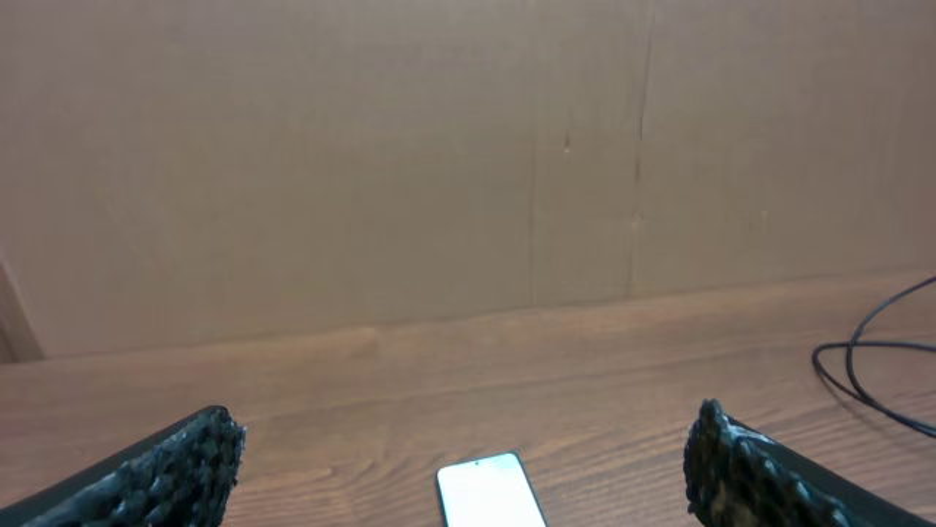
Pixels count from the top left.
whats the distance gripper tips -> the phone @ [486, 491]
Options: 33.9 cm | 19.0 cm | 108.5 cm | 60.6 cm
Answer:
33.9 cm
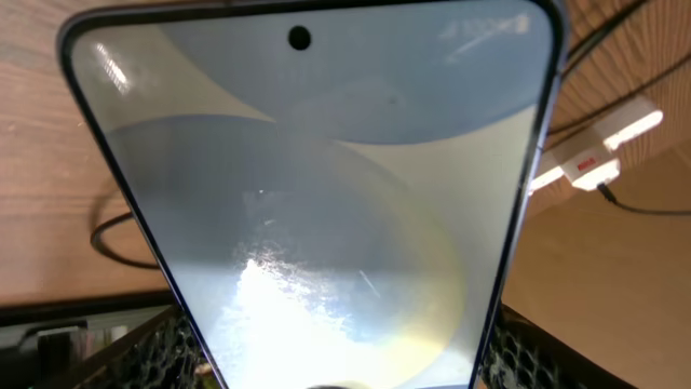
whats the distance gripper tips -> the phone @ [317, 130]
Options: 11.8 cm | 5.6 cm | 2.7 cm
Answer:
5.6 cm
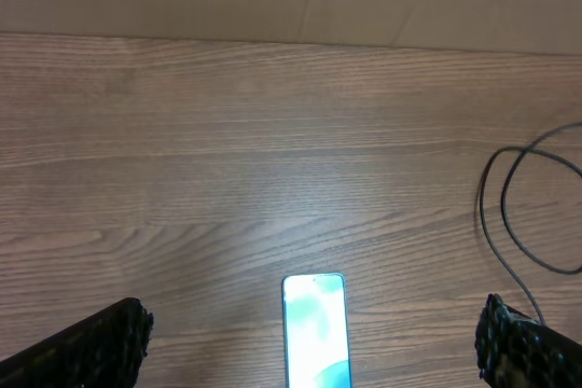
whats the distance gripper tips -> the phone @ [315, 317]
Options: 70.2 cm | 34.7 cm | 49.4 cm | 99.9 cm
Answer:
34.7 cm
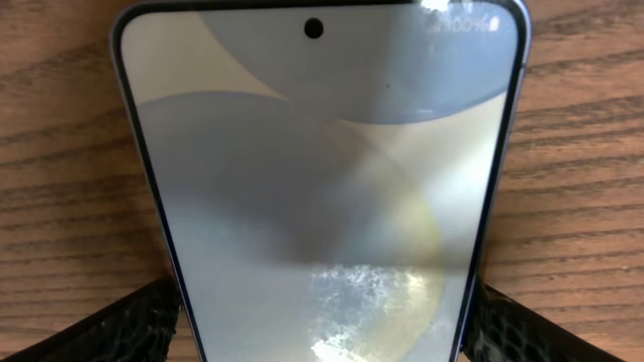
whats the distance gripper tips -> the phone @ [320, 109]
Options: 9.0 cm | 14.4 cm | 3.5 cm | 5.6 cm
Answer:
5.6 cm
